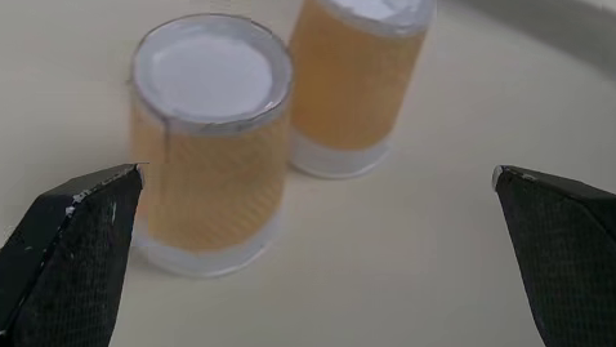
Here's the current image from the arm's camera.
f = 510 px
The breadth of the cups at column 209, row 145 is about 5.4 centimetres.
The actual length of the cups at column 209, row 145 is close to 10.4 centimetres.
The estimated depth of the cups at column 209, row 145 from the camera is 16.2 centimetres.
